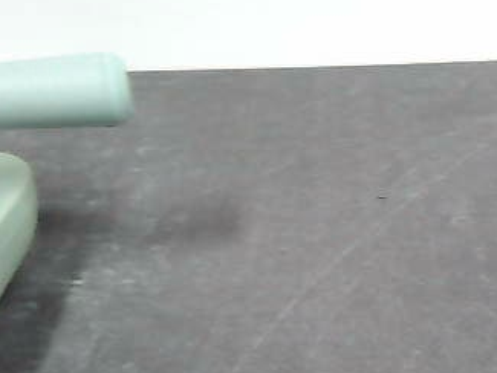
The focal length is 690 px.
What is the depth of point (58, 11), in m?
0.654
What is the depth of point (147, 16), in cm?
66.4
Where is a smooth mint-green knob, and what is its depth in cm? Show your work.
Position in the image: (71, 89)
Opposite edges: (28, 59), (31, 127)
Apparent span = sqrt((31 - 28)**2 + (127 - 59)**2) = 68 px
Physical span ~ 2.9 cm
Distance from the camera = focal length * physical span / apparent span = 690 * 2.9 / 68 = 29.4 cm
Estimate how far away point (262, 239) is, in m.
0.419
